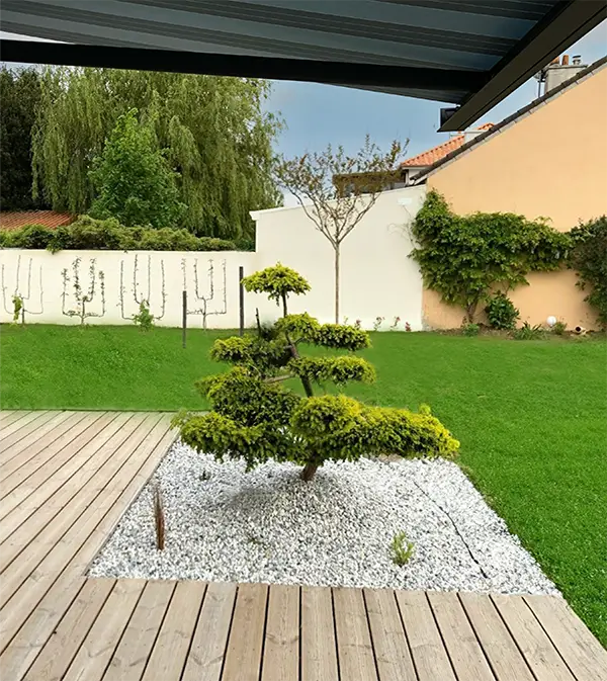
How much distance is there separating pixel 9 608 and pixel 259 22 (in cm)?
205

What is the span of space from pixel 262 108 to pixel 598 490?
34.2 feet

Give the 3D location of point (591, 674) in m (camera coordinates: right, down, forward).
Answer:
(0.88, 1.02, 1.59)

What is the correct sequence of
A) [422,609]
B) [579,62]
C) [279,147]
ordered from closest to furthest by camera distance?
[422,609] < [579,62] < [279,147]

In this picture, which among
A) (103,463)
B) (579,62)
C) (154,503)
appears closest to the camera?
(154,503)

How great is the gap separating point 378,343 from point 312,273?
1.66 m

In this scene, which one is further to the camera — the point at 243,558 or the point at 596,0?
the point at 243,558

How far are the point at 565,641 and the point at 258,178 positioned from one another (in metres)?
10.8

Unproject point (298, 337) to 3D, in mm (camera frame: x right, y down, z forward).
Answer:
(-23, -15, 2650)

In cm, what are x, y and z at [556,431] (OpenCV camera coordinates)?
(201, 72, 415)

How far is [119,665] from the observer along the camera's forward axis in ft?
5.20

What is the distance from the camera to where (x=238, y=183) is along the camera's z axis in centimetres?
1101

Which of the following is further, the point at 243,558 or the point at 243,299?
the point at 243,299

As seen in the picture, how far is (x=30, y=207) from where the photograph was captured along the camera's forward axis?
1518 cm

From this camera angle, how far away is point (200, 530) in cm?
242

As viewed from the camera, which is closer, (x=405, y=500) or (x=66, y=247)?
(x=405, y=500)

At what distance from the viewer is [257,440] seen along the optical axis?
2.31 meters

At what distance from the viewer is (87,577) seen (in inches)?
80.5

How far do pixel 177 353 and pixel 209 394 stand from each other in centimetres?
389

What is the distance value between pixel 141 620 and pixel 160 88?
37.4ft

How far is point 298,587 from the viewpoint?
202 centimetres

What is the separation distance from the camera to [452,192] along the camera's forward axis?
801 centimetres

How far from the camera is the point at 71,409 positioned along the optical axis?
15.5 ft
